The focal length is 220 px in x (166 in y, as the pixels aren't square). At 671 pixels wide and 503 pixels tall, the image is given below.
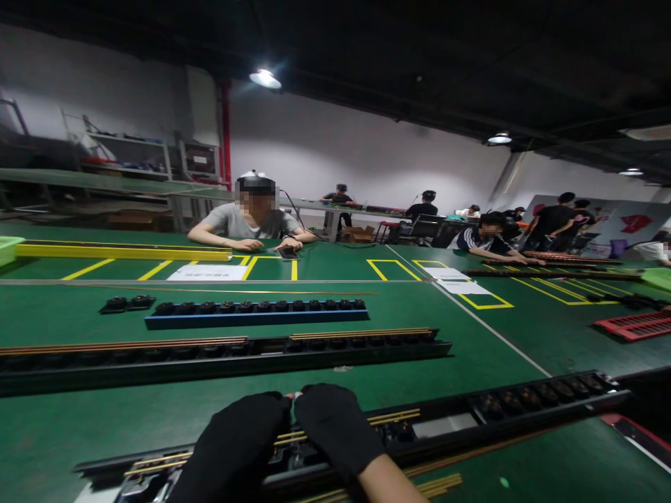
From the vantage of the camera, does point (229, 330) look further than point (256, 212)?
No

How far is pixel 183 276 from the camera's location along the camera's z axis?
844mm

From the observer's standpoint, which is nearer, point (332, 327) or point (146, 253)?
point (332, 327)

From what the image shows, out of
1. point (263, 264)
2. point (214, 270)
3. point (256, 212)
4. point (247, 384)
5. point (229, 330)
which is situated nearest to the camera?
point (247, 384)

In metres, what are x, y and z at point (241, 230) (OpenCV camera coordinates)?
(-0.552, -0.169, 1.422)

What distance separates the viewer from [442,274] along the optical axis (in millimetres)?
1061

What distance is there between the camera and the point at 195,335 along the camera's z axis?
1.910 ft

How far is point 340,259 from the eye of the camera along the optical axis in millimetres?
1124

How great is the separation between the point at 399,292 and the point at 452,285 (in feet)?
1.022

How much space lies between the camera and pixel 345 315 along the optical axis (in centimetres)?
63.6

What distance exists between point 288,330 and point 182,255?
0.674 m

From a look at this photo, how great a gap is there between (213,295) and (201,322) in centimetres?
14.4

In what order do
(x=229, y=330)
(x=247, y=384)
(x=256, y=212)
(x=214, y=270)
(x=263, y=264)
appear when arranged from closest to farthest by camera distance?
(x=247, y=384), (x=229, y=330), (x=214, y=270), (x=263, y=264), (x=256, y=212)

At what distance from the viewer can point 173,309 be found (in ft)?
1.932

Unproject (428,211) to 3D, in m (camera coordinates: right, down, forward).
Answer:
(1.548, -0.891, 3.412)

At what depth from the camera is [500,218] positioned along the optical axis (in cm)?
162.9

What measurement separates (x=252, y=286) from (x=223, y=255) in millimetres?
358

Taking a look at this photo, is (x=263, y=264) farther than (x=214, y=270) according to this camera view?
Yes

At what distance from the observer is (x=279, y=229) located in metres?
1.561

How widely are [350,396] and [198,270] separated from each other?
80.7cm

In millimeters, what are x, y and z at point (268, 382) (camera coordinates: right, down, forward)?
(-124, 335, 444)

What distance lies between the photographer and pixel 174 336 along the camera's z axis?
56.5cm

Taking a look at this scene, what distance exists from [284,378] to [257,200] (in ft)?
3.913
